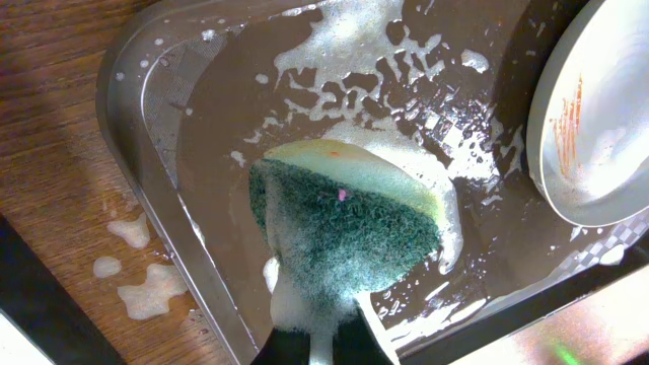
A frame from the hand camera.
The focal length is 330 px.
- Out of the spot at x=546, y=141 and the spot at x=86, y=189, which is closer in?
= spot at x=86, y=189
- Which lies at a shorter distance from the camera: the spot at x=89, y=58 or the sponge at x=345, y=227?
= sponge at x=345, y=227
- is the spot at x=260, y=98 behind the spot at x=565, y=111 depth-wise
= No.
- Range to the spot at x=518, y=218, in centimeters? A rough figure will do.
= 25
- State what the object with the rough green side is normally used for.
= Scrubbing and washing dishes.
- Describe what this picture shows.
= A gripper holds a soapy green and pale yellow sponge over a wet, sudsy brown tray on a wooden surface, with a white dish bearing orange smears at the right.
